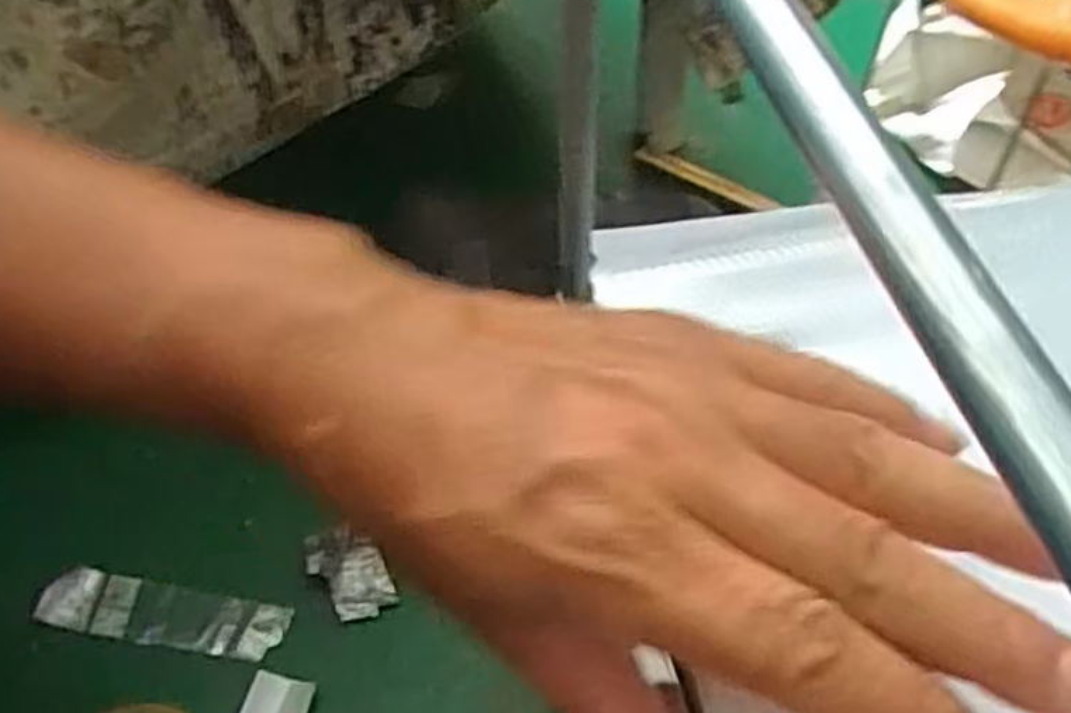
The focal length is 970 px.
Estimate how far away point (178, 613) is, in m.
0.632
